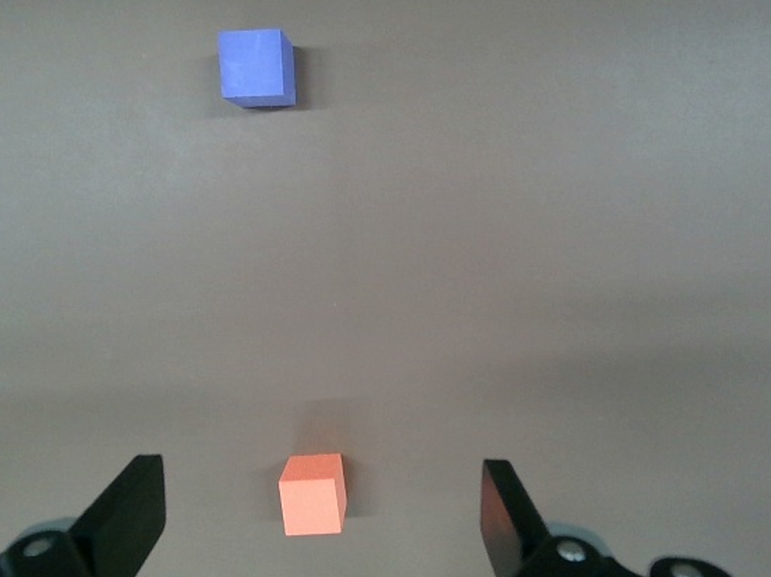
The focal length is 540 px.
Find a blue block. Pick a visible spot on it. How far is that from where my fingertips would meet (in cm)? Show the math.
Where the fingertips would meet: pixel (327, 468), depth: about 16.4 cm
Blue block: pixel (255, 55), depth: about 50.0 cm
Ahead = object depth - fingertip depth = 50.0 - 16.4 = 33.6 cm
Right of the fingertips: about -8.9 cm
Down from the fingertips: about -26.2 cm
Straight-line distance = sqrt(ahead^2 + right^2 + down^2) = sqrt(33.6^2 + (-8.9)^2 + (-26.2)^2) = 43.5 cm
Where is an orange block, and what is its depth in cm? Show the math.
Location: (311, 482)
Opposite edges: (310, 456), (315, 534)
Apparent span = sqrt((315 - 310)^2 + (534 - 456)^2) = 78 px
Real span: about 8.1 cm
Distance from the camera = focal length * real span / apparent span = 540 * 8.1 / 78 = 56.1 cm
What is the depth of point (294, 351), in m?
0.61
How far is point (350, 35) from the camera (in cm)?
55.1
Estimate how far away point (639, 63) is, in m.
0.54
